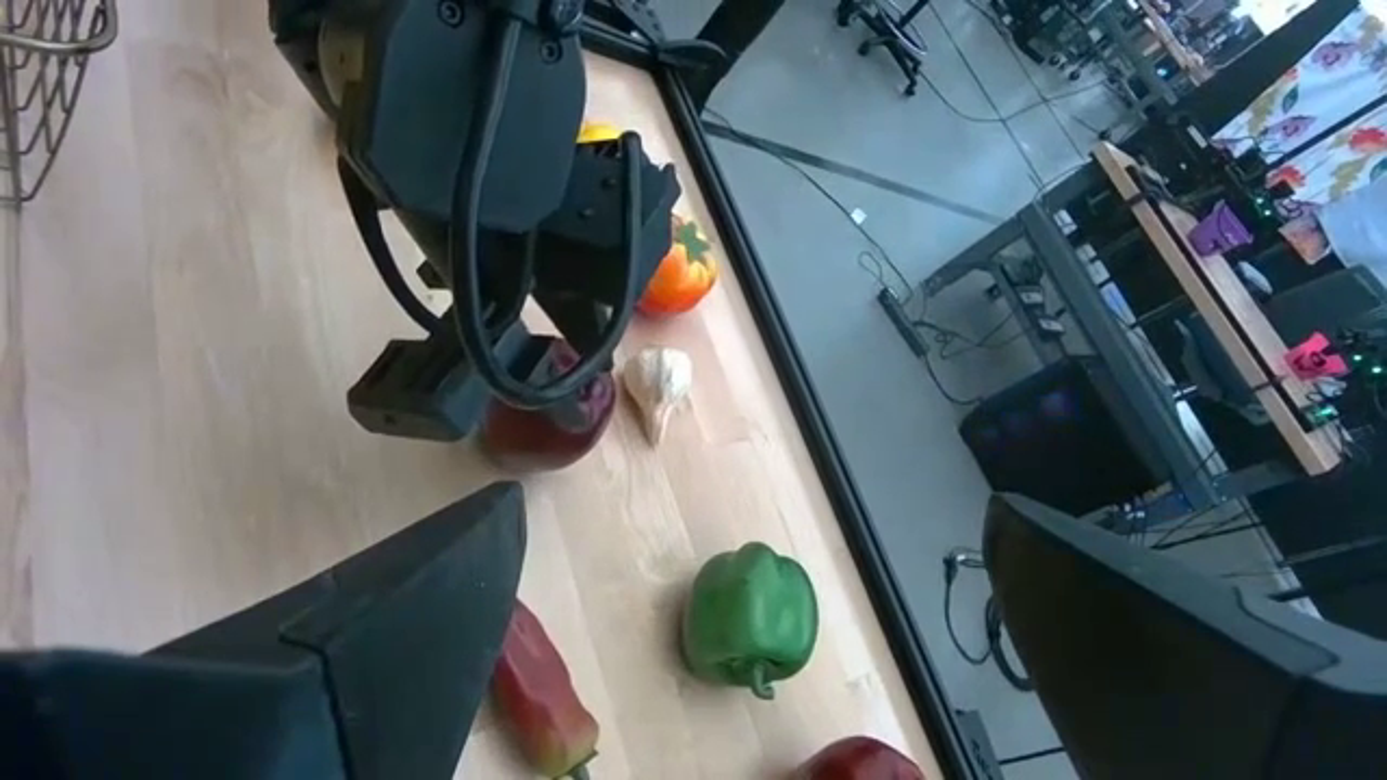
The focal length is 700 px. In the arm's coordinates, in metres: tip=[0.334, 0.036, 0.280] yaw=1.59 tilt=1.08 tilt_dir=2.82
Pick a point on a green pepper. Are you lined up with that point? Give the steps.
Green pepper: pixel (753, 605)
Spot straight below the gripper: (376, 756)
Error right in the picture ≈ 0.176 m
Error up in the picture ≈ 0.086 m
Picture right, in the arm's axes = (cos(yaw), sin(yaw)) = (cos(1.59), sin(1.59)) = (-0.019, 1.000)
Picture up, in the arm's axes = (-sin(yaw), cos(yaw)) = (-1.000, -0.019)
Move = error right × picture right + error up × picture up = 0.176 × (-0.019, 1.000) + 0.086 × (-1.000, -0.019) = (-0.089, 0.174) m
New position = tip + move = (0.334, 0.036) + (-0.089, 0.174) = (0.245, 0.210) m
Length of the move = √((-0.089)² + 0.174²) = 0.195 m
Lined up (within 0.02 m)? 0.195 ≥ 0.02, so no
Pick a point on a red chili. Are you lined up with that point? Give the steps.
Red chili: pixel (542, 707)
Spot straight below the gripper: (376, 756)
Error right in the picture ≈ 0.066 m
Error up in the picture ≈ 0.023 m
Picture right, in the arm's axes = (cos(yaw), sin(yaw)) = (cos(1.59), sin(1.59)) = (-0.019, 1.000)
Picture up, in the arm's axes = (-sin(yaw), cos(yaw)) = (-1.000, -0.019)
Move = error right × picture right + error up × picture up = 0.066 × (-0.019, 1.000) + 0.023 × (-1.000, -0.019) = (-0.024, 0.066) m
New position = tip + move = (0.334, 0.036) + (-0.024, 0.066) = (0.310, 0.102) m
Length of the move = √((-0.024)² + 0.066²) = 0.070 m
Lined up (within 0.02 m)? 0.070 ≥ 0.02, so no
